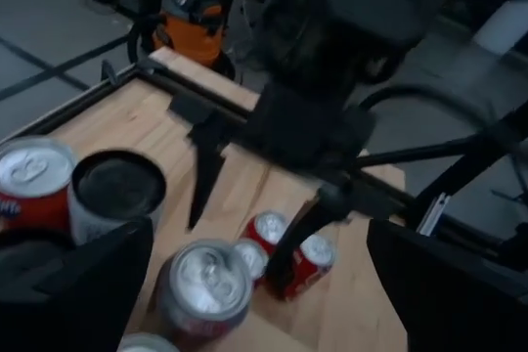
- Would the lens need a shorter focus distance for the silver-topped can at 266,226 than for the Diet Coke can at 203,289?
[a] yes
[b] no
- b
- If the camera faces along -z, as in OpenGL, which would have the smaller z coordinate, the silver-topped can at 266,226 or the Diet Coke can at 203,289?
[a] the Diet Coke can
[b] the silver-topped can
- b
